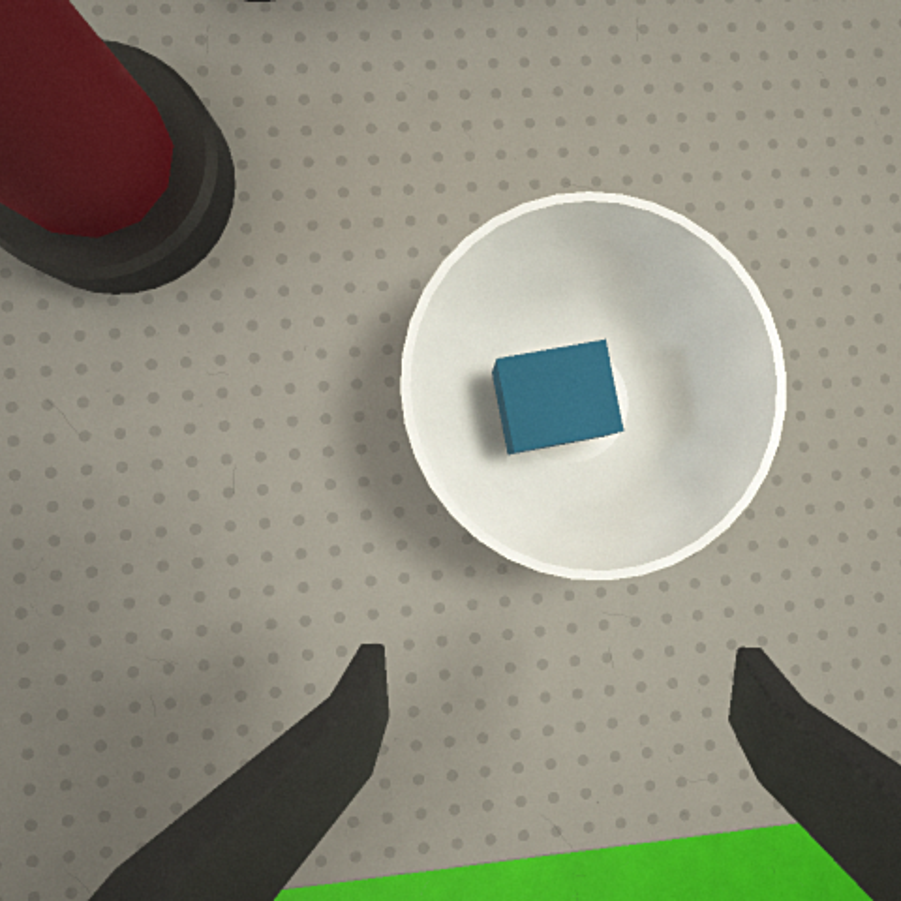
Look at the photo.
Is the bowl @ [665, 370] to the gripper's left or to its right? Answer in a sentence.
Aligning the TCP with the bowl @ [665, 370] requires a shift to the right.
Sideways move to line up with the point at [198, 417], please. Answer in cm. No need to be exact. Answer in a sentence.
Lining my fingers up with the point at [198, 417] takes a sideways move of 13 centimeters to the left.
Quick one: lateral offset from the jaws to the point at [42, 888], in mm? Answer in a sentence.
With respect to the gripper tips, the lateral displacement of the point at [42, 888] is 184 millimeters to the left.
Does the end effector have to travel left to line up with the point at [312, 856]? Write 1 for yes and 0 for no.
1
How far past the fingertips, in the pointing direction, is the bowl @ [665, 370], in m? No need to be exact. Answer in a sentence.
Moving straight along its axis, the tool tip reaches the level of the bowl @ [665, 370] after 0.12 meters.
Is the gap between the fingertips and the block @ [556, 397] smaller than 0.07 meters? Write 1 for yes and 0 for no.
0
